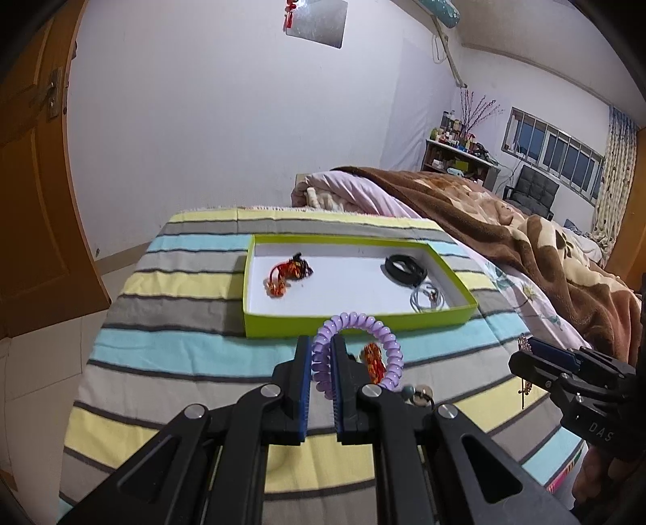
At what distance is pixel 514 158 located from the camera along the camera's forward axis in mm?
1719

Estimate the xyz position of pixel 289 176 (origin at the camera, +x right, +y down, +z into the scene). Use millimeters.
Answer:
(-179, -621, 1424)

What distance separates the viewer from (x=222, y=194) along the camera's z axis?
122.5 centimetres

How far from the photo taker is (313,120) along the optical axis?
127.9 centimetres

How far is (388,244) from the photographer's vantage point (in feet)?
1.229

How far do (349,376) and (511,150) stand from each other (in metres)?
2.885

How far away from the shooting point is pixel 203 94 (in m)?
0.834

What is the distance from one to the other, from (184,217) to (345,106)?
4.674 feet

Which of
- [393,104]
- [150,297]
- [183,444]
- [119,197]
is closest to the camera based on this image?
[183,444]

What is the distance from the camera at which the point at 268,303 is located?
27.4 cm

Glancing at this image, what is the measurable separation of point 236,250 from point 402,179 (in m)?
0.661

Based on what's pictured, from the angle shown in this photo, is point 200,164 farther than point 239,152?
No

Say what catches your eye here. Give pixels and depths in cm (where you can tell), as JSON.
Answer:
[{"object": "lime green tray", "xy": [289, 326], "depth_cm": 23.0}, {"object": "purple spiral hair tie", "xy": [388, 343]}]

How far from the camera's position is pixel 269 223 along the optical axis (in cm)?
42.8

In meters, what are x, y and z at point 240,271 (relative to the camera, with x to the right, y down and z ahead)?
(-0.103, -0.008, 0.314)

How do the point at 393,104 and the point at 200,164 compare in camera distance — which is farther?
the point at 393,104

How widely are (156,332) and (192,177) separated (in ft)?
3.681

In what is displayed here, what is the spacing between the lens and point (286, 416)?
0.236 feet
